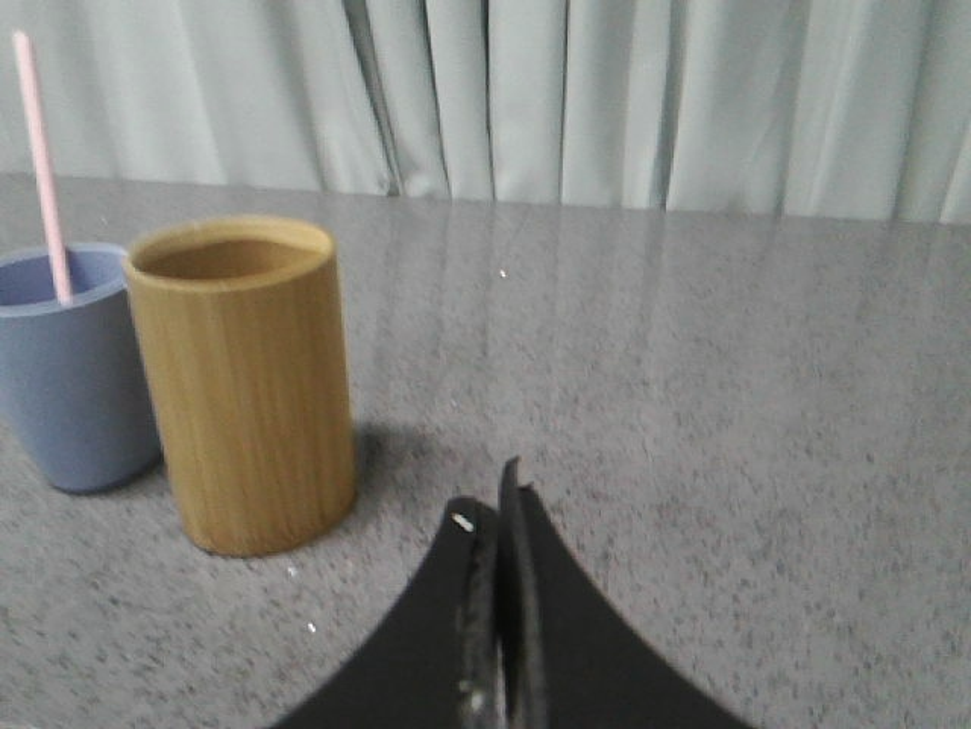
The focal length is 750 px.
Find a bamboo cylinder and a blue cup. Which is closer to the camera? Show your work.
Bamboo cylinder: pixel (234, 295), depth ≈ 26.9 cm
Blue cup: pixel (76, 403), depth ≈ 33.4 cm
Comparison: 26.9 < 33.4
Closer to the camera: bamboo cylinder
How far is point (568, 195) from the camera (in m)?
0.779
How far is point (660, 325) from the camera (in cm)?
52.4
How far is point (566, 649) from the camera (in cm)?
7.3
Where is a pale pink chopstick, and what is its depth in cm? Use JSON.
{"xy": [21, 44], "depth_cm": 35.9}
